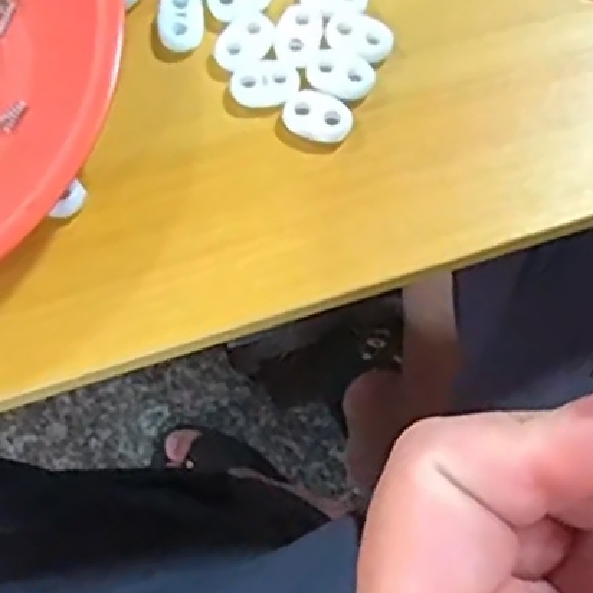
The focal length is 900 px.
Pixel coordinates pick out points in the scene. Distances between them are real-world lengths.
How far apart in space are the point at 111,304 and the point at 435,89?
126 millimetres

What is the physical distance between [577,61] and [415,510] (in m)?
0.21

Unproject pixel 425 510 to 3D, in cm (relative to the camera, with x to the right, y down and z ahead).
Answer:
(1.9, 3.2, 13.4)

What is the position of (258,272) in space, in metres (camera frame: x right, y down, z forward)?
(-0.012, -0.007, 0.277)

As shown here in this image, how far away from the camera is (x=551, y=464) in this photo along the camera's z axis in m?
0.14

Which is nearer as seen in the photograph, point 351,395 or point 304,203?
point 304,203

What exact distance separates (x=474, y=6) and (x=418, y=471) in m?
0.22

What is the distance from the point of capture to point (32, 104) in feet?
0.98

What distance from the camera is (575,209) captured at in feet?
0.92

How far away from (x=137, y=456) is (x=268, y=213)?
0.56 metres

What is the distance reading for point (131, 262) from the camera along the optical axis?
28.2cm

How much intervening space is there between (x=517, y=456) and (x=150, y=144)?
191 mm

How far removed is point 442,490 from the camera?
135 millimetres

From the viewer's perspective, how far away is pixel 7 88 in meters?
0.30

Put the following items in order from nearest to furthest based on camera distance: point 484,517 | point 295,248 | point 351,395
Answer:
point 484,517 → point 295,248 → point 351,395

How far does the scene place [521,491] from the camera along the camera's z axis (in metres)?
0.14

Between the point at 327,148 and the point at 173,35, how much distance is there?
6.5 cm

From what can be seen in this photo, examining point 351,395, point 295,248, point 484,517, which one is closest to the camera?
point 484,517

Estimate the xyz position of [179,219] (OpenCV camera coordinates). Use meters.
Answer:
(-0.037, -0.024, 0.285)

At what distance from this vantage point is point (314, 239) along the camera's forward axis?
0.915 ft

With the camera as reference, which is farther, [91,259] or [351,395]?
[351,395]

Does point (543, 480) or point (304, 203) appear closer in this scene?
point (543, 480)

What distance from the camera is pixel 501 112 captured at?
296 mm
